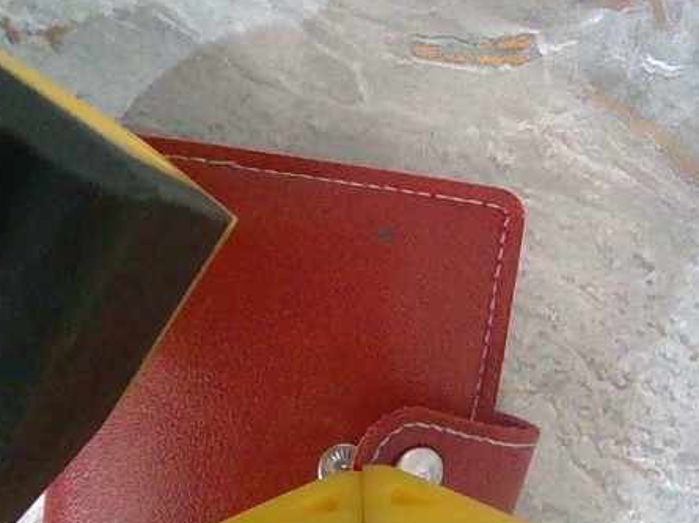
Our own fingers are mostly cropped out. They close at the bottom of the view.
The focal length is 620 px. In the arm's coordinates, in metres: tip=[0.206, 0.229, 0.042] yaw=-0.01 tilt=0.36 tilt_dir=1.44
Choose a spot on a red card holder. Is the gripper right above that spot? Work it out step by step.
Red card holder: pixel (344, 321)
Spot straight below the gripper: (358, 466)
Error right in the picture ≈ -0.001 m
Error up in the picture ≈ 0.025 m
Picture right, in the arm's axes = (cos(yaw), sin(yaw)) = (cos(-0.01), sin(-0.01)) = (1.000, -0.010)
Picture up, in the arm's axes = (-sin(yaw), cos(yaw)) = (0.010, 1.000)
Move = error right · picture right + error up · picture up = -0.001 · (1.000, -0.010) + 0.025 · (0.010, 1.000) = (-0.001, 0.025) m
Target = tip + move = (0.206, 0.229) + (-0.001, 0.025) = (0.205, 0.254) m
Length of the move = √((-0.001)² + 0.025²) = 0.025 m
Lined up (within 0.02 m)? 0.025 ≥ 0.02, so no
